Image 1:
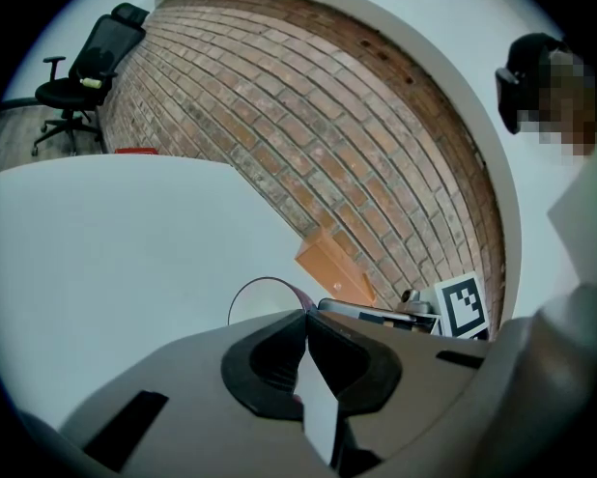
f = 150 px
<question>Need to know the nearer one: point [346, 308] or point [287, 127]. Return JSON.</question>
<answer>{"result": "point [346, 308]"}</answer>
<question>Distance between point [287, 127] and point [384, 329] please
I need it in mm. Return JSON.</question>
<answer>{"result_mm": 486}</answer>
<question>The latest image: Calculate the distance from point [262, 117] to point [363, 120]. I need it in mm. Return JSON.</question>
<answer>{"result_mm": 297}</answer>
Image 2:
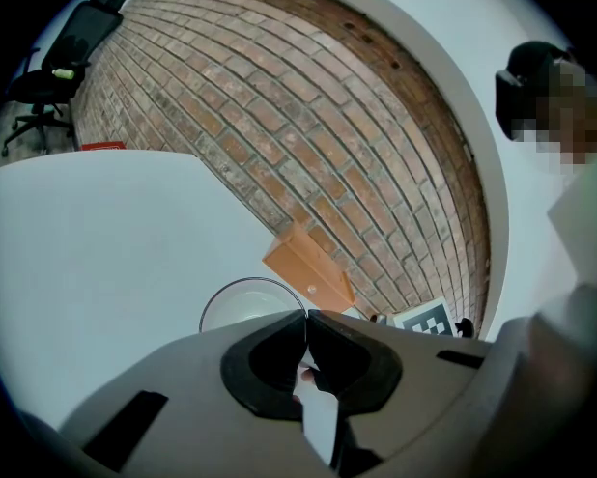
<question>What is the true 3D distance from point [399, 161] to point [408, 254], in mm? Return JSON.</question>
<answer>{"result_mm": 297}</answer>
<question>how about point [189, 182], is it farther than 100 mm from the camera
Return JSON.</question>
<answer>{"result": true}</answer>
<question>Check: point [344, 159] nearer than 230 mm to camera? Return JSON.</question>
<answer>{"result": false}</answer>
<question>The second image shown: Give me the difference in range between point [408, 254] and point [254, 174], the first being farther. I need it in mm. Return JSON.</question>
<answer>{"result_mm": 59}</answer>
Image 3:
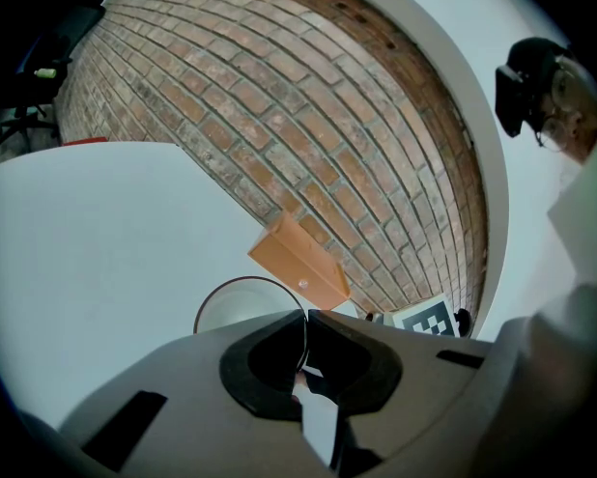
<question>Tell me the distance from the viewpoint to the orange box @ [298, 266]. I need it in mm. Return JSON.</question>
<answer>{"result_mm": 275}</answer>
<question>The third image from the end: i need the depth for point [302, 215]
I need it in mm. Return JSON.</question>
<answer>{"result_mm": 443}</answer>
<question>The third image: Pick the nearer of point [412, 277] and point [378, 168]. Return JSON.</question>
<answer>{"result": "point [378, 168]"}</answer>
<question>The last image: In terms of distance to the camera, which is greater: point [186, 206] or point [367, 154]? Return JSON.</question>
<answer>{"result": "point [367, 154]"}</answer>
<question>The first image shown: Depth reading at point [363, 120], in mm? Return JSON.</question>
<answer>{"result_mm": 323}</answer>
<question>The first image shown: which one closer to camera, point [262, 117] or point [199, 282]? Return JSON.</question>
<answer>{"result": "point [199, 282]"}</answer>
